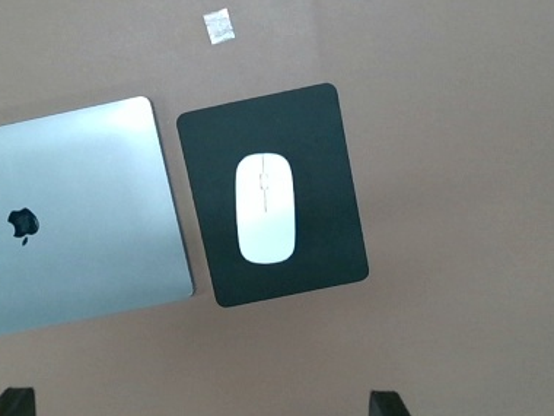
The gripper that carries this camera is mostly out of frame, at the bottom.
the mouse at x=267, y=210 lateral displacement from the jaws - right 3.8 cm
